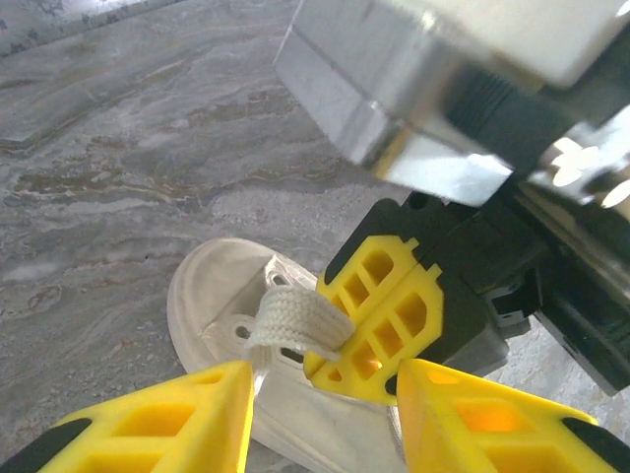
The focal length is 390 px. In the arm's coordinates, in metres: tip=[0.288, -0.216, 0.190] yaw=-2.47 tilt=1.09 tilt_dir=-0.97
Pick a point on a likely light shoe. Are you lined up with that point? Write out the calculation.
Likely light shoe: pixel (208, 289)
Going straight down, the gripper lands at: (287, 464)
Error right in the picture ≈ -0.056 m
Error up in the picture ≈ 0.088 m
Picture right, in the arm's axes = (cos(yaw), sin(yaw)) = (cos(-2.47), sin(-2.47)) = (-0.783, -0.622)
Picture up, in the arm's axes = (-sin(yaw), cos(yaw)) = (0.622, -0.783)
Move = error right × picture right + error up × picture up = -0.056 × (-0.783, -0.622) + 0.088 × (0.622, -0.783) = (0.099, -0.034) m
Goal = tip + move = (0.288, -0.216) + (0.099, -0.034) = (0.387, -0.250) m
Length of the move = √(0.099² + (-0.034)²) = 0.105 m
Lined up (within 0.02 m)? 0.105 ≥ 0.02, so no
